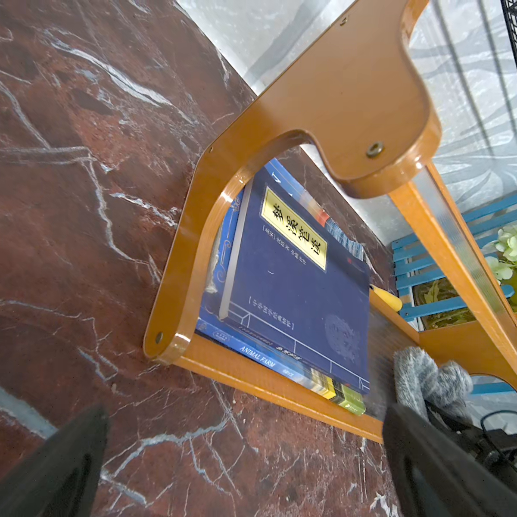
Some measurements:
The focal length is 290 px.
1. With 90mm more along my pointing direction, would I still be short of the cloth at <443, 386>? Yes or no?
Yes
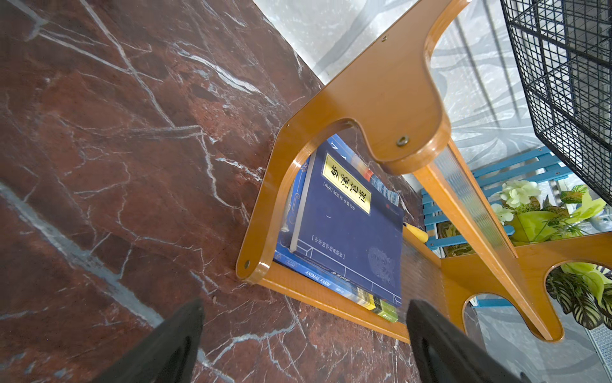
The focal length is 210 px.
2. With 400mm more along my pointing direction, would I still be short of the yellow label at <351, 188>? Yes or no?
No
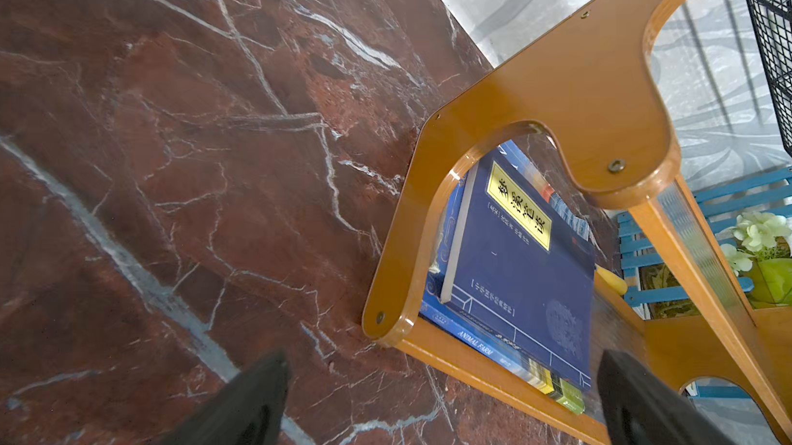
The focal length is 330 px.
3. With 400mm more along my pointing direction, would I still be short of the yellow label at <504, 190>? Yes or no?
No
